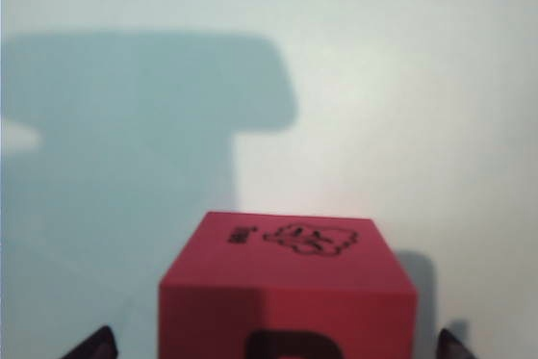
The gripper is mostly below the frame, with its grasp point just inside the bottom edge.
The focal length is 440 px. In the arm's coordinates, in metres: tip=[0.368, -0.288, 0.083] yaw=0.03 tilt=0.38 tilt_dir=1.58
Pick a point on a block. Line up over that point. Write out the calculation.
Block: at (281, 307)
Going straight down, the gripper lands at: (273, 344)
Offset right in the image ≈ 0.001 m
Offset up in the image ≈ 0.012 m
Image right, in the arm's axes = (cos(yaw), sin(yaw)) = (cos(0.03), sin(0.03)) = (1.000, 0.030)
Image up, in the arm's axes = (-sin(yaw), cos(yaw)) = (-0.030, 1.000)
Move = offset right × image right + offset up × image up = 0.001 × (1.000, 0.030) + 0.012 × (-0.030, 1.000) = (0.001, 0.012) m
Target = tip + move = (0.368, -0.288) + (0.001, 0.012) = (0.369, -0.276) m
Distance to move = √(0.001² + 0.012²) = 0.012 m
Lined up before moving (within 0.02 m)? 0.012 < 0.02, so yes
